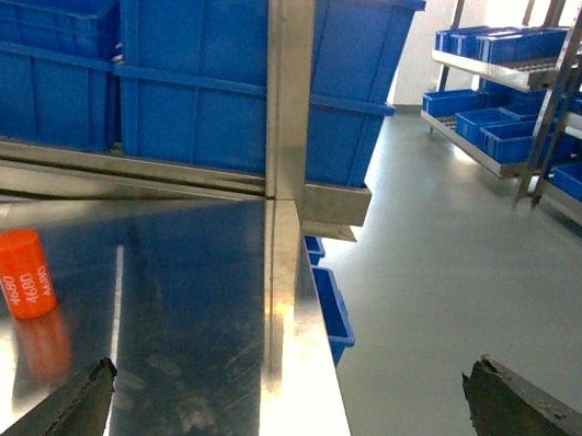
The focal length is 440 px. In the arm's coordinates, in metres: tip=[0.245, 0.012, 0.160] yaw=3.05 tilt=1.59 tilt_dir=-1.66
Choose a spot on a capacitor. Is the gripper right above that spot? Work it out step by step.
Capacitor: at (23, 274)
Spot straight below the gripper: below the image
Gap right in the image ≈ -0.236 m
Gap up in the image ≈ 0.295 m
Image right, in the arm's axes = (cos(yaw), sin(yaw)) = (cos(3.05), sin(3.05)) = (-0.996, 0.091)
Image up, in the arm's axes = (-sin(yaw), cos(yaw)) = (-0.091, -0.996)
Move = gap right × image right + gap up × image up = -0.236 × (-0.996, 0.091) + 0.295 × (-0.091, -0.996) = (0.208, -0.315) m
Goal = tip + move = (0.245, 0.012) + (0.208, -0.315) = (0.453, -0.303) m
Distance to move = √(0.208² + (-0.315)²) = 0.377 m
Lined up (within 0.02 m)? 0.377 ≥ 0.02, so no
